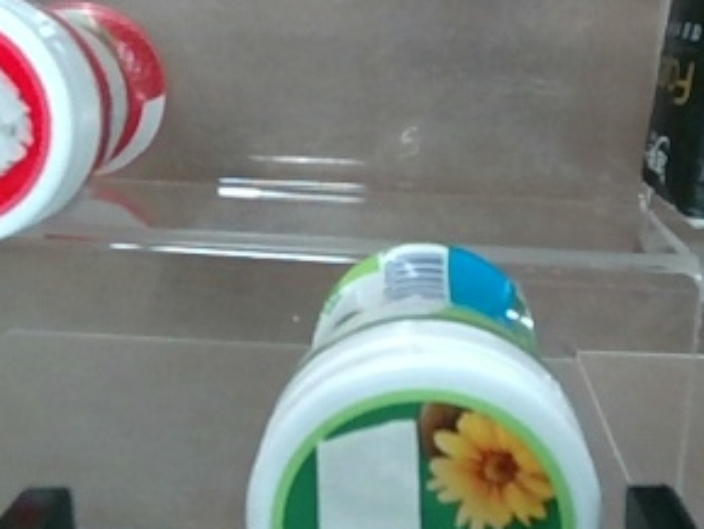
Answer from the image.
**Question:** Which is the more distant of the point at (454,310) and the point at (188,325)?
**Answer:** The point at (188,325)

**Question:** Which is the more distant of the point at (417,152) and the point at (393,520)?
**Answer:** The point at (417,152)

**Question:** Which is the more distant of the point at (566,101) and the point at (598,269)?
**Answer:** The point at (566,101)

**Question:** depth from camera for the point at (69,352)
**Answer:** 230 millimetres

